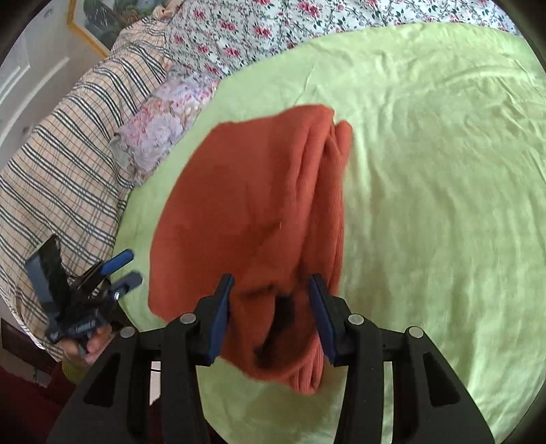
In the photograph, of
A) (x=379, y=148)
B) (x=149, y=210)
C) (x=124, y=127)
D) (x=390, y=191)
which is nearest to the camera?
(x=390, y=191)

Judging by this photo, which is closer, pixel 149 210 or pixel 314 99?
pixel 314 99

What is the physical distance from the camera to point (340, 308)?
82 millimetres

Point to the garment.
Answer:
(259, 204)

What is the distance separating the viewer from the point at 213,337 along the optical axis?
0.070 m

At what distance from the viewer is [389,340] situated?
0.206 feet

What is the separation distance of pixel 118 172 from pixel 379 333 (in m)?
0.779

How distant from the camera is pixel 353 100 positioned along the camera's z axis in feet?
0.889

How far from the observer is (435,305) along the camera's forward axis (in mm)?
101

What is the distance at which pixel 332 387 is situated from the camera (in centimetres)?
11.7

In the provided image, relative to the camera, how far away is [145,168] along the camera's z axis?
603 millimetres

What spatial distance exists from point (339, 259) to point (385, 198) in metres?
0.084

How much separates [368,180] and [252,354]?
0.194 m

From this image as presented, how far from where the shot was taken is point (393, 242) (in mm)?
151

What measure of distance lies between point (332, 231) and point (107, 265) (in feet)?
0.909

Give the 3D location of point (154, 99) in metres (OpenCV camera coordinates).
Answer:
(-0.404, -0.439, 0.561)

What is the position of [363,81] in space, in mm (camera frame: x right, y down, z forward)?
(160, -244, 271)

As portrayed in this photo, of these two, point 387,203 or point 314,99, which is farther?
point 314,99
